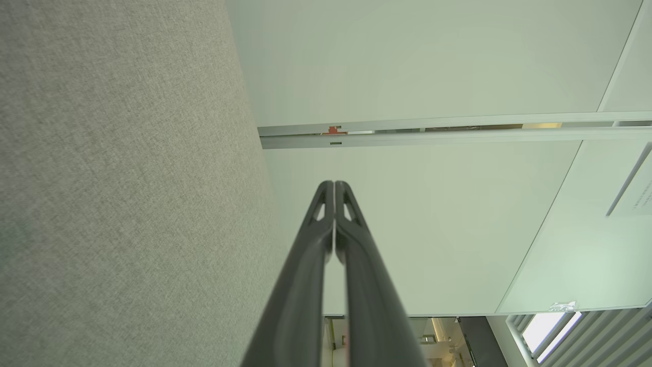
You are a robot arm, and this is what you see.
Query: The spot at pixel column 101, row 122 closer than the spot at pixel column 259, row 178? (yes/no)
Result: yes
Query: For this image, determine the depth of the spot at pixel column 428, row 234.
Result: around 36.9 inches
Query: Which is nearer to the camera, would you say: the spot at pixel column 423, row 306 or the spot at pixel column 409, row 46?
Result: the spot at pixel column 409, row 46
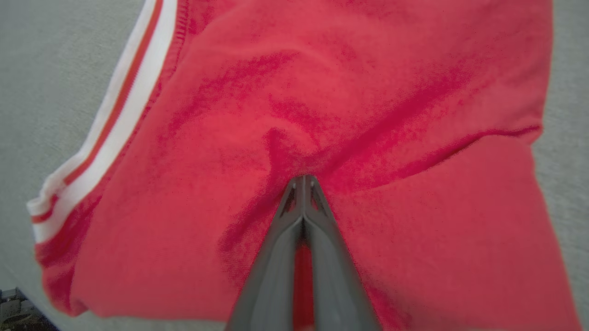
Query: For this image, determine the depth of the spot at pixel column 67, row 132.
Result: around 5.4 inches
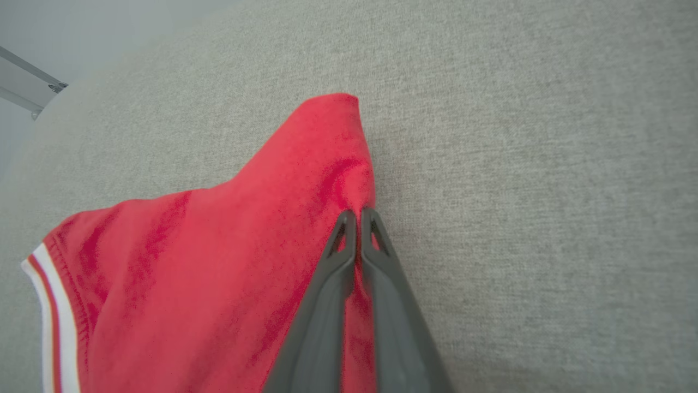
Query: For this image, determine the depth of the spot at pixel column 431, row 41.
Result: around 6.5 inches
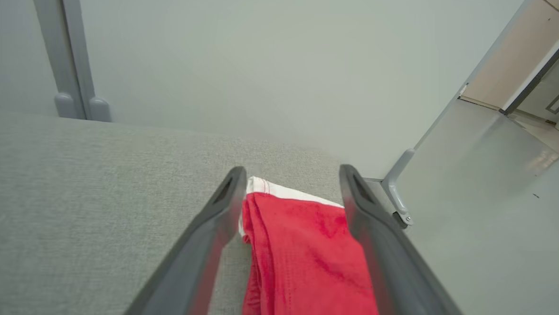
Query: For this image, determine the depth of the spot at pixel column 414, row 42.
Result: around 23.8 inches
